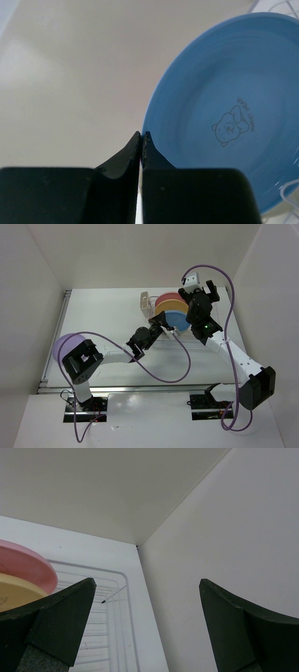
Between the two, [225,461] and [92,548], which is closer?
[225,461]

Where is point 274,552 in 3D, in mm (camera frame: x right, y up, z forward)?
(257, 12, 386)

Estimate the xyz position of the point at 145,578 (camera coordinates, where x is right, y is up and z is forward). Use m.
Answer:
(-0.032, -0.075, 0.712)

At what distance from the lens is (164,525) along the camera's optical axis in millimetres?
674

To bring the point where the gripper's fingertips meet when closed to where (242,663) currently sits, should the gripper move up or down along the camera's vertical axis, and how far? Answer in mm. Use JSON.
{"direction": "down", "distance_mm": 25}

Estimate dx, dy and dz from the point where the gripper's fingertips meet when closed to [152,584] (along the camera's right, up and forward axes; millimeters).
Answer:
(0, -76, 528)

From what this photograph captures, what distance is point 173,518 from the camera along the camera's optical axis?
64.1cm

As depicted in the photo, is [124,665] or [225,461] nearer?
[124,665]

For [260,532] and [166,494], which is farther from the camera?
[166,494]

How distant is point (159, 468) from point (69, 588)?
18.12 inches

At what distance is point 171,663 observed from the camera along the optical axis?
54.3 cm

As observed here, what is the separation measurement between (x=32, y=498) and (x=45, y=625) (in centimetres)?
49.8

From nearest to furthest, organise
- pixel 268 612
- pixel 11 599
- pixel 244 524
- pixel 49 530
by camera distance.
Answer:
1. pixel 268 612
2. pixel 11 599
3. pixel 244 524
4. pixel 49 530

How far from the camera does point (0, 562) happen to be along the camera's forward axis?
10.82 inches

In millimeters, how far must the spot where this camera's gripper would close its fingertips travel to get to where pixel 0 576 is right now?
209

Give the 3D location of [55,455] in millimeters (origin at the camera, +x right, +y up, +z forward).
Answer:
(-214, 227, 397)

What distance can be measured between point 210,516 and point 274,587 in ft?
0.83

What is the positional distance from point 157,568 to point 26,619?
1.966 feet

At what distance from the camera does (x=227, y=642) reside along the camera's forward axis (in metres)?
0.09

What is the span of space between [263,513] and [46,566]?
46.2cm

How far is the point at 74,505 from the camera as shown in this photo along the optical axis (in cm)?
51.8

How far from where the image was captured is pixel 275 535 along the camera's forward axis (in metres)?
0.39

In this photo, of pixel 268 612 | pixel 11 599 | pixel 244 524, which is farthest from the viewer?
pixel 244 524

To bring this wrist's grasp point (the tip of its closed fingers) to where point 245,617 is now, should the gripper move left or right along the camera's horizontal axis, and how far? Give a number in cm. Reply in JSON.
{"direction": "right", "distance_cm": 4.3}

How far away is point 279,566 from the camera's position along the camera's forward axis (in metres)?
0.38

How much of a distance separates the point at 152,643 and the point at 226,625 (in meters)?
0.50

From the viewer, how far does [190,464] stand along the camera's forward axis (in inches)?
19.88
